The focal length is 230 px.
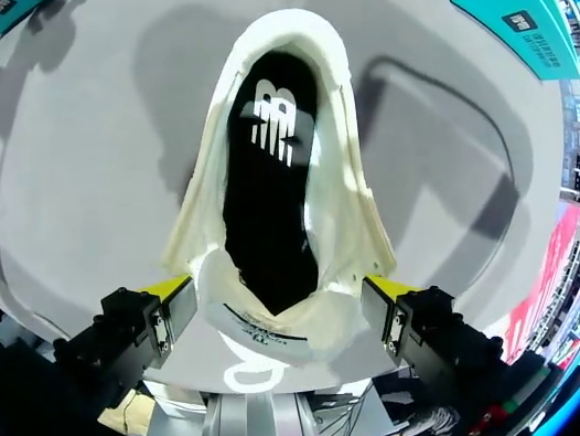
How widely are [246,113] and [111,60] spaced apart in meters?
0.166

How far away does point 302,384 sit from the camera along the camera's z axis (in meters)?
0.299

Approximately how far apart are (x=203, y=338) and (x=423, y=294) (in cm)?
25.6

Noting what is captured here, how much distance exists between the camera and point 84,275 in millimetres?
200

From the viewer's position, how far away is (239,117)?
147 mm

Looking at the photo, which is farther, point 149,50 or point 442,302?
point 149,50

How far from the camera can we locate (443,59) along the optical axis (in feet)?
0.604

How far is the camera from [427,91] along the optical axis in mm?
194

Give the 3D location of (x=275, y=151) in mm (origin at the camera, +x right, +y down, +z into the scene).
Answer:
(-10, -46, 158)

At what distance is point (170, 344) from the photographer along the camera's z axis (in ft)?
0.268

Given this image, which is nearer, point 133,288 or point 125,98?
point 125,98

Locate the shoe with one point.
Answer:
(340, 197)

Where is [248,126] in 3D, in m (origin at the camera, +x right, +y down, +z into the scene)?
(-0.028, -0.063, 0.150)

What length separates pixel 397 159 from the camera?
212mm

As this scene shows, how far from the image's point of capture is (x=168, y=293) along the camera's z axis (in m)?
0.087

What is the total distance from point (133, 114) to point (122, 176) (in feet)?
0.195

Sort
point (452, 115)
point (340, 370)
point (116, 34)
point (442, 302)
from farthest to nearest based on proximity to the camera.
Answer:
point (340, 370), point (452, 115), point (116, 34), point (442, 302)

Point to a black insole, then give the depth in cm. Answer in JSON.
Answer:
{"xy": [272, 206], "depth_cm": 17.1}

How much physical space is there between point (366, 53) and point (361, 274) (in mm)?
198
